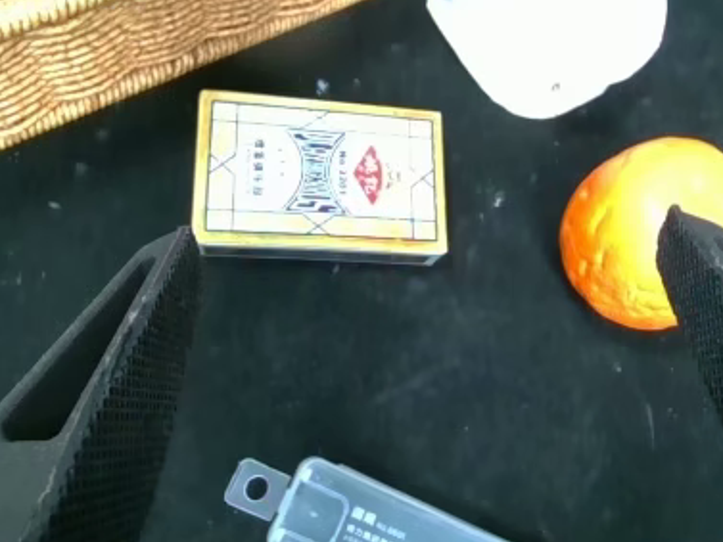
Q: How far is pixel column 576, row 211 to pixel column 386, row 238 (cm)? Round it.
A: Straight line: 7 cm.
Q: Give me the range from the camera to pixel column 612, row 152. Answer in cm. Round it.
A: Estimated at 28 cm.
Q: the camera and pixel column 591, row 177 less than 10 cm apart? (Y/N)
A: N.
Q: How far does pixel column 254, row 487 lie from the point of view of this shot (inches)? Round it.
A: 8 in from the camera.
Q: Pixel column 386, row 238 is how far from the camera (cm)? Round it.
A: Maybe 24 cm.
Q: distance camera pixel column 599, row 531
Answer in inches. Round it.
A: 9 in, roughly.
